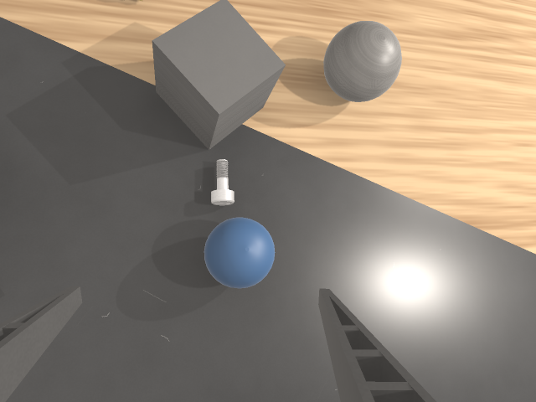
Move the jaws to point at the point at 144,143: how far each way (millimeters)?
Left by 60 millimetres, up by 35 millimetres

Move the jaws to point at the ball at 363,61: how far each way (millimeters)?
Right by 88 millimetres, up by 88 millimetres

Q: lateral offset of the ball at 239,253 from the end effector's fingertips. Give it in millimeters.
Right by 7 millimetres

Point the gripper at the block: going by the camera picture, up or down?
Up

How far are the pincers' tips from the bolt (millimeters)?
123 millimetres

